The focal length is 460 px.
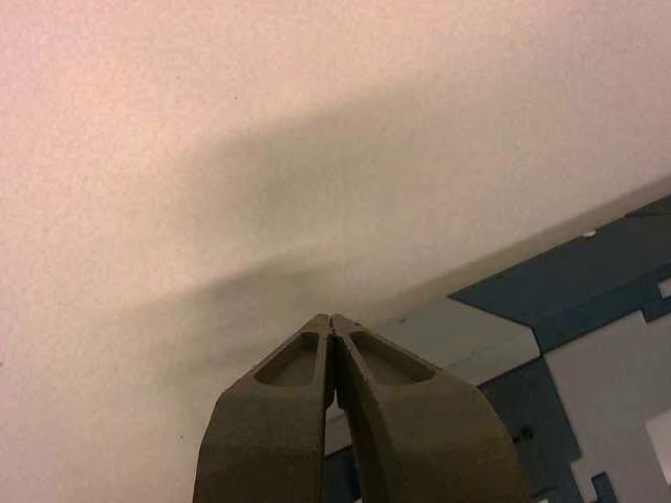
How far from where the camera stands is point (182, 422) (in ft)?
0.75

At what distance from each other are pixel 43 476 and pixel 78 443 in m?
0.03

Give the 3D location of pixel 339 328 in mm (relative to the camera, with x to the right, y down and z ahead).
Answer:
(1, 21, 126)

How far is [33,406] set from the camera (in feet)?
0.71

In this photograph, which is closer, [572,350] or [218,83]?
[572,350]

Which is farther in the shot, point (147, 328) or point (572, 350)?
point (147, 328)

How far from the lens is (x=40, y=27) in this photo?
214 mm

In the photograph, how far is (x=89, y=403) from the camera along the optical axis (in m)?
0.22

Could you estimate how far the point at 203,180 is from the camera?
0.746 ft

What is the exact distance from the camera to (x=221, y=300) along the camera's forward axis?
22.8cm

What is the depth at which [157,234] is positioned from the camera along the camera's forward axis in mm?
224

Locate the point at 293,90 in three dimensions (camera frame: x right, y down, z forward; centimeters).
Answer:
(-2.2, -8.3, 23.3)

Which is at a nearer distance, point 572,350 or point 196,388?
point 572,350

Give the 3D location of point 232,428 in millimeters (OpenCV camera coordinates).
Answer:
(-17, 29, 74)

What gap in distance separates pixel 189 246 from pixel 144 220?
0.086 ft

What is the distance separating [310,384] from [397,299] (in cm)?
15.1

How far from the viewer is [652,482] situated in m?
0.17

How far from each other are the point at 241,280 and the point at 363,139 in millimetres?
96

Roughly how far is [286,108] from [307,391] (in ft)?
0.58

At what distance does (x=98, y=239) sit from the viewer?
219 mm

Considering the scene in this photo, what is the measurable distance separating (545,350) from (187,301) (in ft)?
0.53
